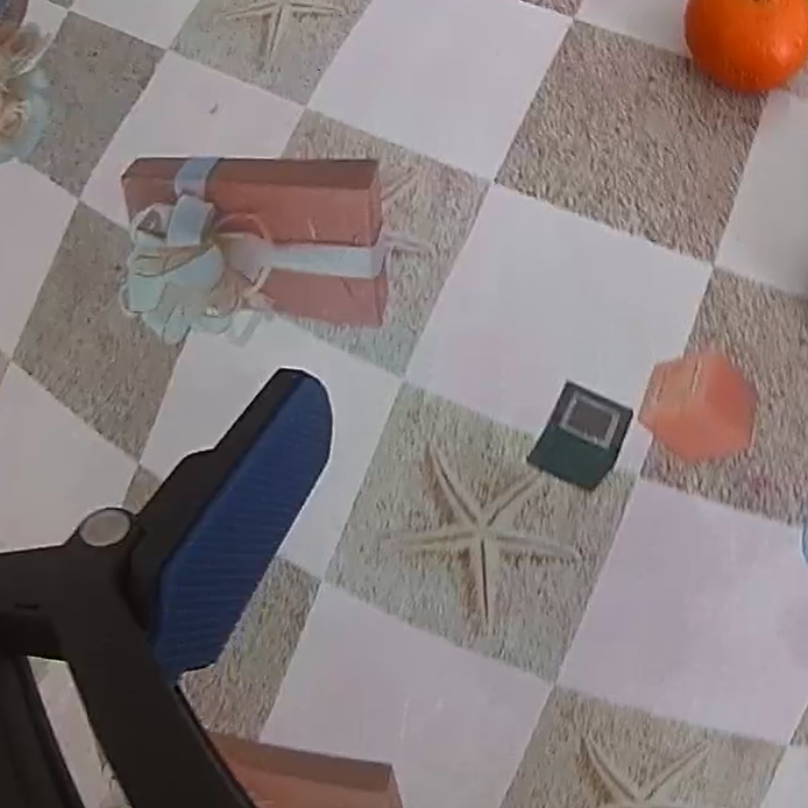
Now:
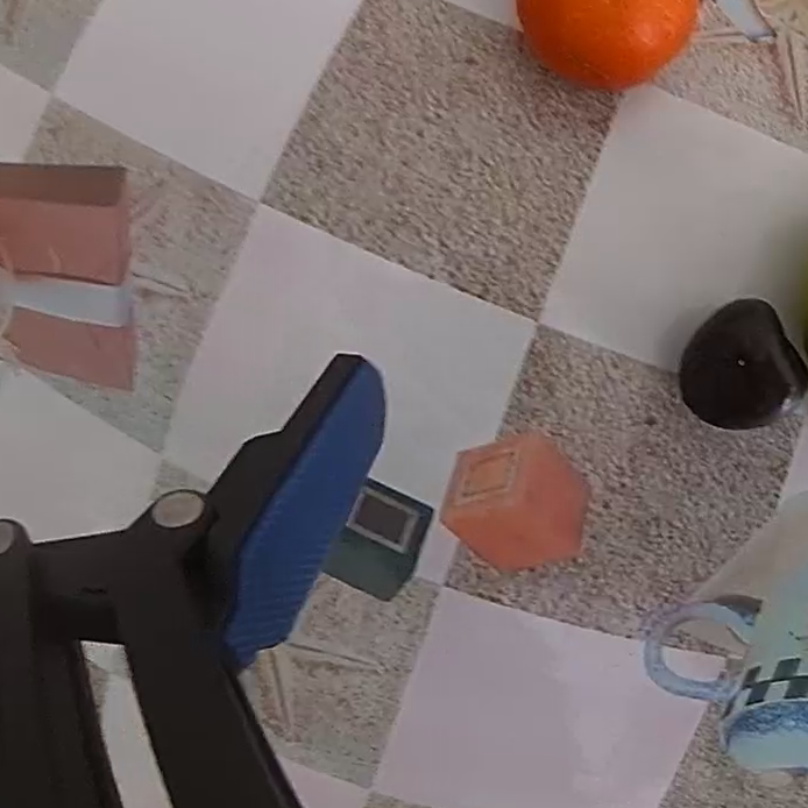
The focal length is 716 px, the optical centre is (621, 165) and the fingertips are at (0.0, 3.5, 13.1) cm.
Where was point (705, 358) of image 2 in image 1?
out of view
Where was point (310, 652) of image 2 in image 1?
[517, 544]
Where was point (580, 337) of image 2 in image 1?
[745, 275]
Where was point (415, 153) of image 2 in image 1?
[613, 144]
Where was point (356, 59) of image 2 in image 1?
[564, 78]
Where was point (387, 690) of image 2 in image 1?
[582, 578]
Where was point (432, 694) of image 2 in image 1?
[622, 581]
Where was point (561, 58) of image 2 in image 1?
[722, 69]
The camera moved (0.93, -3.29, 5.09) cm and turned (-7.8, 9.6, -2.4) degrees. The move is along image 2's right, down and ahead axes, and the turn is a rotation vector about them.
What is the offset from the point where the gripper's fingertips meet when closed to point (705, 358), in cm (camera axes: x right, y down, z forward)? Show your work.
In image 1: out of view, so can't triangulate
Depth by eye ~ 14.1 cm
Right of the camera = (x - centre x) * depth / focal length = (705 - 621) * 14.1 / 716 = 1.7 cm
Down from the camera = (y - centre y) * depth / focal length = (358 - 165) * 14.1 / 716 = 3.8 cm
From the fingertips = (right, down, depth) - fingertips = (1.7, 3.8, 14.1) - (0.0, 3.5, 13.1) = (1.7, 0.3, 1.0) cm
Between the fingers? maybe
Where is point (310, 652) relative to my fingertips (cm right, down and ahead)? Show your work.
In image 1: (517, 544)
Lens distortion: too large to triangulate
Depth by eye ~ 11.8 cm
Right of the camera ~ -6.8 cm
Down from the camera ~ 10.6 cm
From the fingertips = (right, down, depth) - fingertips = (-6.8, 10.6, 11.8) - (0.0, 3.5, 13.1) = (-6.8, 7.1, -1.3) cm
Between the fingers? no
